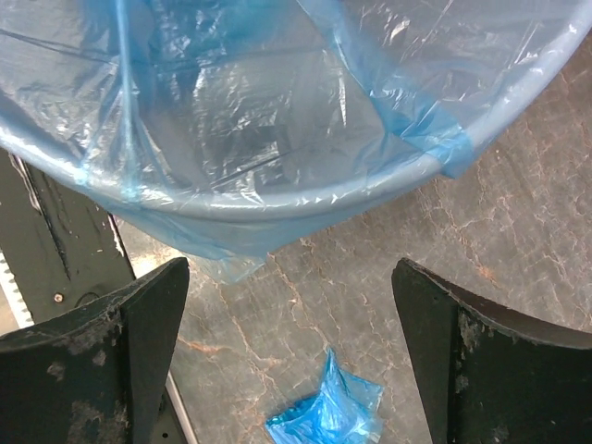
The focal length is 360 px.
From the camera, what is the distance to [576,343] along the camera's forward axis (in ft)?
0.208

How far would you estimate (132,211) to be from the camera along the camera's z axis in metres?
0.111

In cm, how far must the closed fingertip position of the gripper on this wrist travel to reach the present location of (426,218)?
28.7

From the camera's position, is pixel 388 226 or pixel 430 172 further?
pixel 388 226

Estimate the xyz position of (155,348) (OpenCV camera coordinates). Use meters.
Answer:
(-0.044, 0.040, 0.114)

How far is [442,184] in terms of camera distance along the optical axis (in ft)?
1.283

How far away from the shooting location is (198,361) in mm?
398

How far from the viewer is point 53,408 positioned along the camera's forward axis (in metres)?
0.066

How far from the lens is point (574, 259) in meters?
0.415

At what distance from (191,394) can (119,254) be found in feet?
0.560

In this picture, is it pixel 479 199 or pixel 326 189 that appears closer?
pixel 326 189

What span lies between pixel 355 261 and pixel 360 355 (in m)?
0.110

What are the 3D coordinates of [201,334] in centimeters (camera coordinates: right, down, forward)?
(-10.2, 12.1, 39.4)

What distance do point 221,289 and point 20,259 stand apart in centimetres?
20.5

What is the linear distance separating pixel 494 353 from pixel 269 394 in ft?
1.244

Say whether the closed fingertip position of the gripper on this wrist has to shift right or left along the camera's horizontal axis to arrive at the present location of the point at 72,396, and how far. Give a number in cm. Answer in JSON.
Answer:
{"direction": "left", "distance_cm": 4.2}

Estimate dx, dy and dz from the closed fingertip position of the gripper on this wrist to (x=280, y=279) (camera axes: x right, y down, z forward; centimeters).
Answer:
(-1.3, 4.3, 24.3)

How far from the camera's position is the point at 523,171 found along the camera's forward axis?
0.396 meters

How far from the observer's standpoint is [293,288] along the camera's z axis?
394 mm

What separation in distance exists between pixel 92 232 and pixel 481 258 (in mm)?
421

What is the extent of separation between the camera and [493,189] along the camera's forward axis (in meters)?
0.396

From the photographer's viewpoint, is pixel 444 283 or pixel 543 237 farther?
pixel 543 237

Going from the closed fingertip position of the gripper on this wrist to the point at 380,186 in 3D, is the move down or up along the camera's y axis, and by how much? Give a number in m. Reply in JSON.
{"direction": "up", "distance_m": 0.029}

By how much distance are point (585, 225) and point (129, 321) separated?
491mm

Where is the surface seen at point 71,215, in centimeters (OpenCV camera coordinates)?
(-22.7, -0.8, 36.6)
